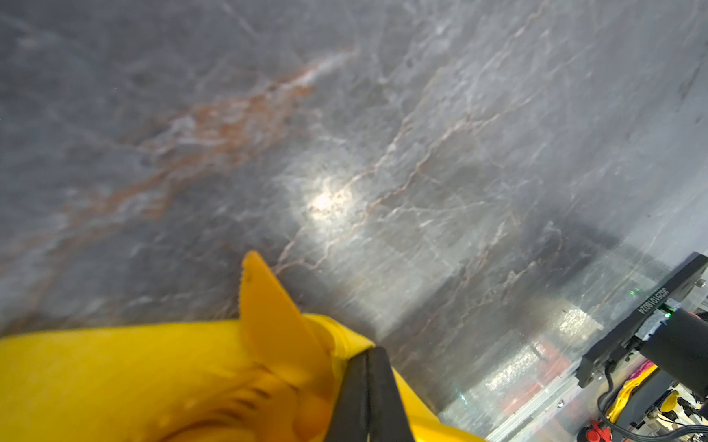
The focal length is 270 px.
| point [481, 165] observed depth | 8.1cm |
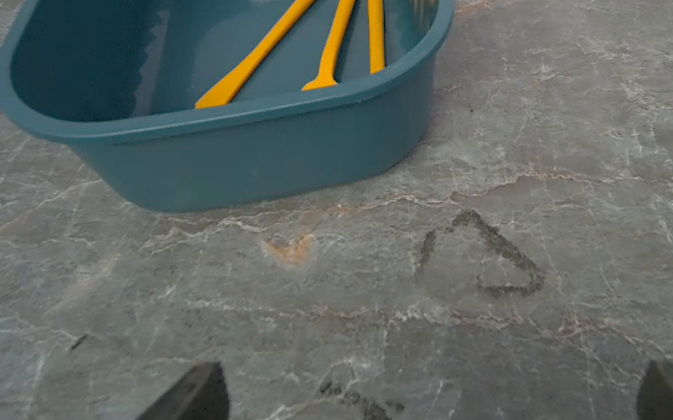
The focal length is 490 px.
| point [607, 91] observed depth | 21.8cm |
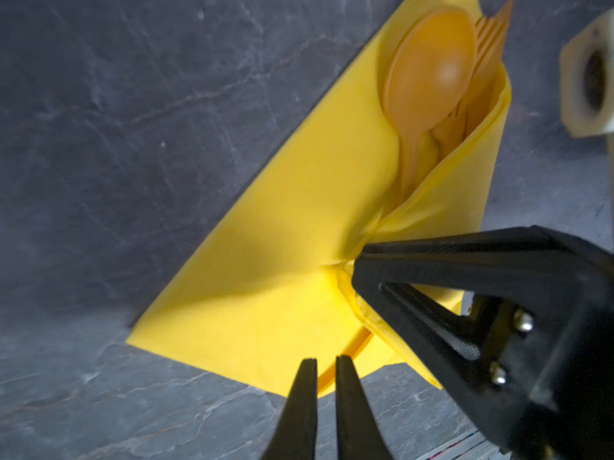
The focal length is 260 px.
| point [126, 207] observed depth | 9.3cm |
